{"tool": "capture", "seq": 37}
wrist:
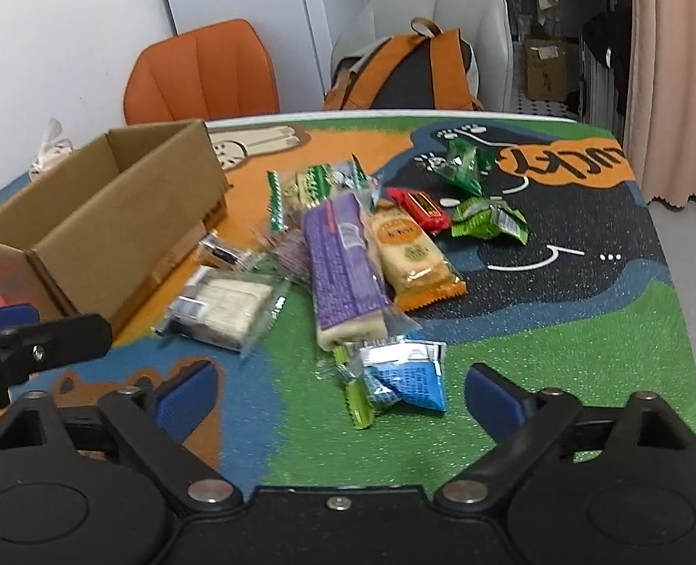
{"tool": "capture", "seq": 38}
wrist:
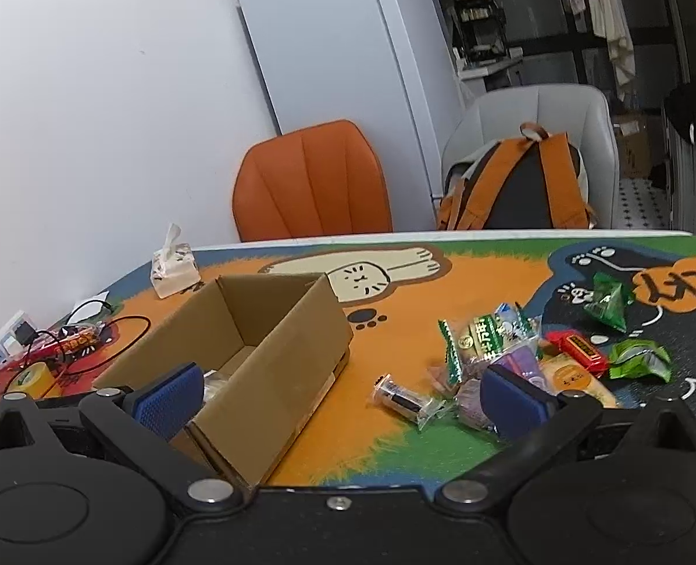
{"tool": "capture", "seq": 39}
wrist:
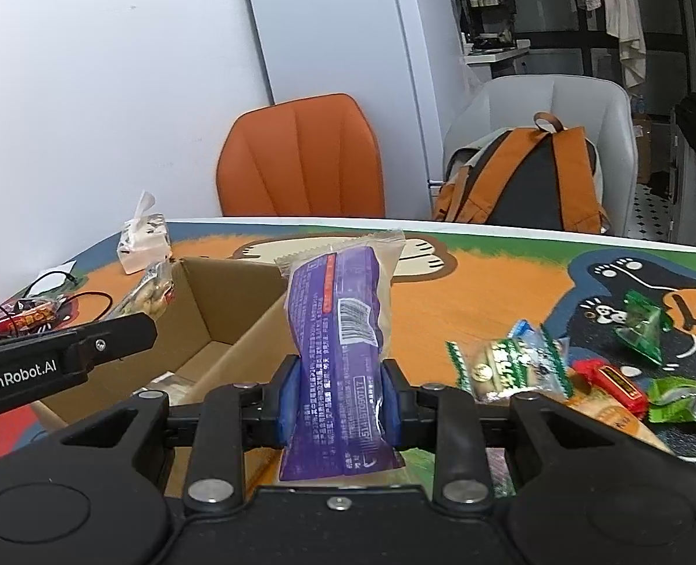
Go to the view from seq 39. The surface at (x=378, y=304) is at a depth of 15.4 centimeters.
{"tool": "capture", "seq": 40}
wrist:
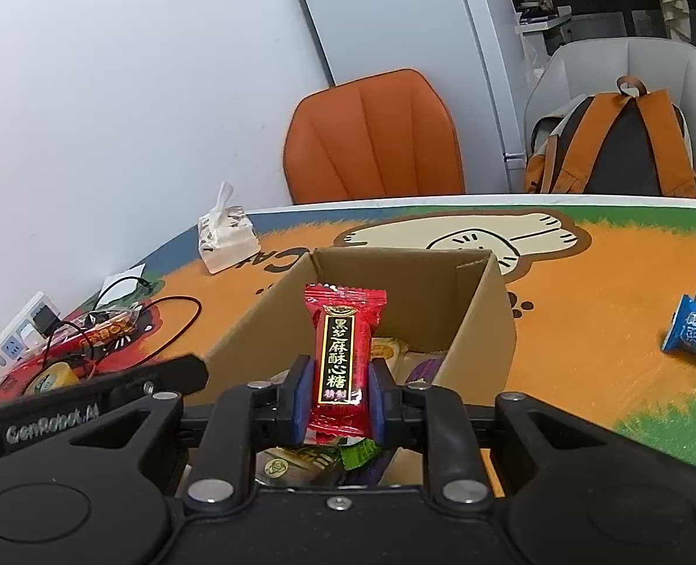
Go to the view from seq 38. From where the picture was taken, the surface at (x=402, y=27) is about 106.8 centimeters away.
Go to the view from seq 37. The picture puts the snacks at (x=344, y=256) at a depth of 26.4 centimeters.
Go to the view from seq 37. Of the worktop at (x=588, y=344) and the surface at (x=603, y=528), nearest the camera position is the surface at (x=603, y=528).
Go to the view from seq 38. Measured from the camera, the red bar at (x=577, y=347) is 33.7 centimeters away.
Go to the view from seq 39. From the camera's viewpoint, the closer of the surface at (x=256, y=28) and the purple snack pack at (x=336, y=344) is the purple snack pack at (x=336, y=344).
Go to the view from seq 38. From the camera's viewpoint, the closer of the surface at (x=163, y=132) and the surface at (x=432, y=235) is the surface at (x=432, y=235).
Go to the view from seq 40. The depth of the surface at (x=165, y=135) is 87.1 centimeters.
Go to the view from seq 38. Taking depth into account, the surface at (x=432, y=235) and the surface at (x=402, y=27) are 74.9 centimeters apart.
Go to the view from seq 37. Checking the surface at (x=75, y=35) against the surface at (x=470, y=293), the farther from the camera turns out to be the surface at (x=75, y=35).
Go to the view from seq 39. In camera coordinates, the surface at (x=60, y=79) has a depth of 74.0 centimeters.
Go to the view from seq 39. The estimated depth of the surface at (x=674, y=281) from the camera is 37.0 centimeters.
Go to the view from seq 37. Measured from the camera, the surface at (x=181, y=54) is 111.7 centimeters away.
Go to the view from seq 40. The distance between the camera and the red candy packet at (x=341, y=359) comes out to 13.9 centimeters.
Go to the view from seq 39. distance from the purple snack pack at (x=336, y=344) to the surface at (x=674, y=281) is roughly 42.4 centimeters
